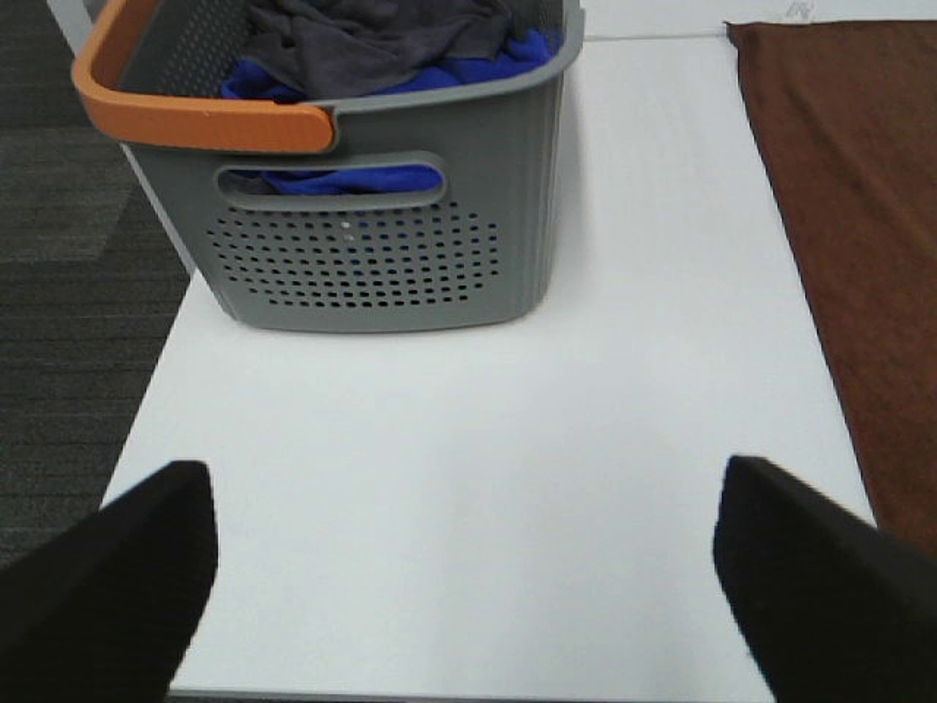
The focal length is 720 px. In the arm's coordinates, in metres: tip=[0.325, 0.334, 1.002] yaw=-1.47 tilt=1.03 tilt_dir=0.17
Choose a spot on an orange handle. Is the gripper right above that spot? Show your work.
Orange handle: at (176, 112)
Where the gripper would land: below the image
Error right in the image ≈ -0.146 m
Error up in the image ≈ 0.241 m
Image right, in the arm's axes = (cos(yaw), sin(yaw)) = (cos(-1.47), sin(-1.47)) = (0.101, -0.995)
Image up, in the arm's axes = (-sin(yaw), cos(yaw)) = (0.995, 0.101)
Move = error right × image right + error up × image up = -0.146 × (0.101, -0.995) + 0.241 × (0.995, 0.101) = (0.225, 0.170) m
Goal = tip + move = (0.325, 0.334) + (0.225, 0.170) = (0.550, 0.504) m
Distance to move = √(0.225² + 0.170²) = 0.282 m
Lined up (within 0.02 m)? 0.282 ≥ 0.02, so no
